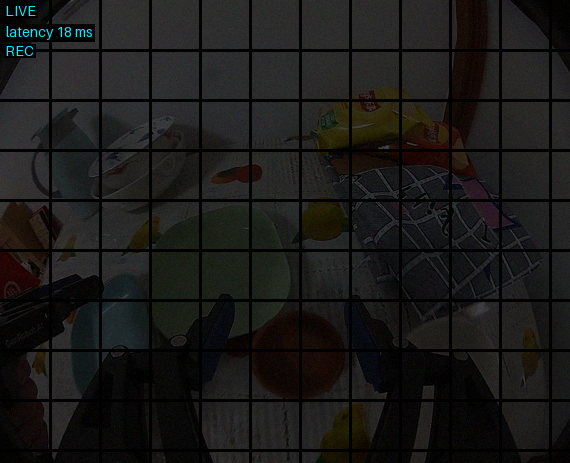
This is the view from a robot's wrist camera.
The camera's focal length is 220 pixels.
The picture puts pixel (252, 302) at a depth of 0.204 m.
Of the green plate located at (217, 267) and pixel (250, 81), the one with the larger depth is pixel (250, 81).
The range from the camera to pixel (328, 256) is 0.235 m.
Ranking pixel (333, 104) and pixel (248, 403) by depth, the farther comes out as pixel (333, 104).
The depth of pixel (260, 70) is 0.307 m.
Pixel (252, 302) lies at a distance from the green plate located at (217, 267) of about 0.058 m.
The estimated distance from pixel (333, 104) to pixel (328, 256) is 0.260 m.
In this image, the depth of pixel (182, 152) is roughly 0.306 m.
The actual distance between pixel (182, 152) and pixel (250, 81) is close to 0.185 m.
